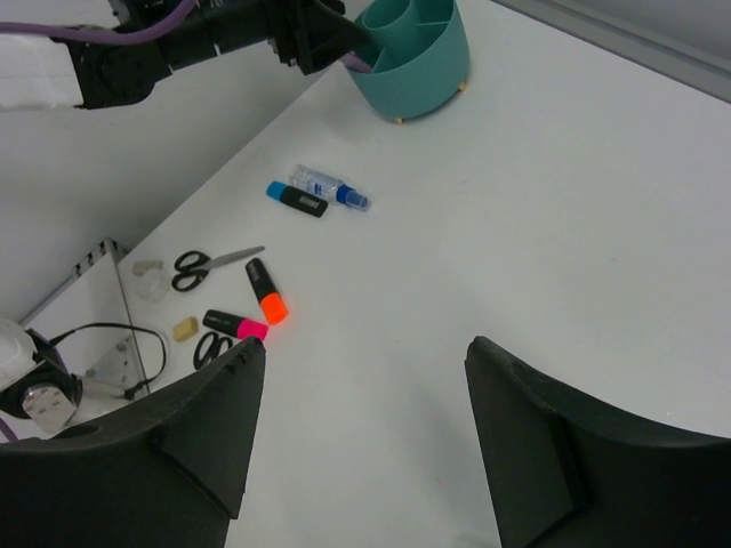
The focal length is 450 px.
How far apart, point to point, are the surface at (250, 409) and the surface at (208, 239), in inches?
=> 22.8 inches
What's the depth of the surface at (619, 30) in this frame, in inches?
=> 20.8 inches
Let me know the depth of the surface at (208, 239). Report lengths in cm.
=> 66.2 centimeters
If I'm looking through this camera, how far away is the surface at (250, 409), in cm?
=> 12.9 centimeters
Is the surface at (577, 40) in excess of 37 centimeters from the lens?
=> Yes
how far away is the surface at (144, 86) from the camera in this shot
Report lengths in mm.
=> 398 millimeters
